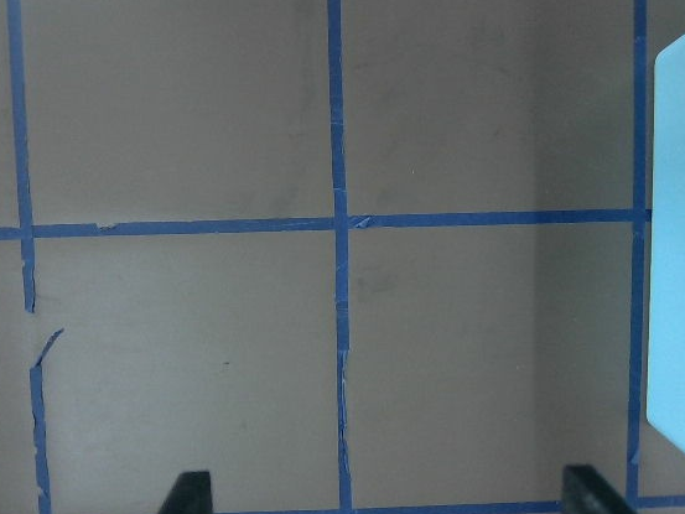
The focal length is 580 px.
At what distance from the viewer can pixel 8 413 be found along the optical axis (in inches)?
18.13

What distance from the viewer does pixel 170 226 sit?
0.453 metres

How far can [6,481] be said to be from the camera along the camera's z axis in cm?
46.4

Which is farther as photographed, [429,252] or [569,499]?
[429,252]

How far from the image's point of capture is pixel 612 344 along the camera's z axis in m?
0.469

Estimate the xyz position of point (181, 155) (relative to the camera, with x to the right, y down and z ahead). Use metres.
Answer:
(-0.125, -0.079, 0.450)

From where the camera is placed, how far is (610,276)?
46.5cm

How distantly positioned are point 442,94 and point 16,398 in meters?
0.417

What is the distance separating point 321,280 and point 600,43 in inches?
11.21

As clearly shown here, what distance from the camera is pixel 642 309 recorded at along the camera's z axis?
46.7 centimetres

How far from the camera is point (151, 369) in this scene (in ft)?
1.511

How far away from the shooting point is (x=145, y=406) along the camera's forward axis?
46.3cm

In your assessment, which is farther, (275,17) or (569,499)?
(275,17)

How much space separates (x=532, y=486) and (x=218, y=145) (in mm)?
377

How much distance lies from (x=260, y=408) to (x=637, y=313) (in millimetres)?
315

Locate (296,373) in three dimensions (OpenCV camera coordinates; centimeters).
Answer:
(-3.7, 9.4, 46.3)

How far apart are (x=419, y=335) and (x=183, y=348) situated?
0.189 m

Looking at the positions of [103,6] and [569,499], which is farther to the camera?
[103,6]

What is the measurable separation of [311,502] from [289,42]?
368 mm

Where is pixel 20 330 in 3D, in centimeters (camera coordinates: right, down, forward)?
(-25.7, 5.8, 45.6)

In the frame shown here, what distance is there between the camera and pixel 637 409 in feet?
1.551
